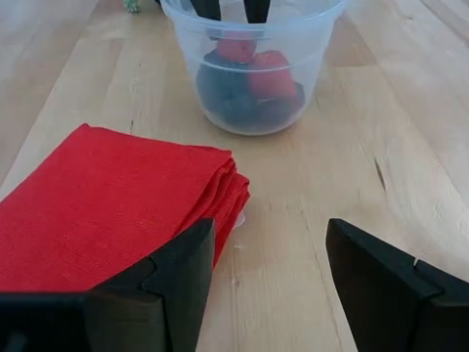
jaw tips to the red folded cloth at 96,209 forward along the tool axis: 3.7 cm.
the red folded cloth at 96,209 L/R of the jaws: Left.
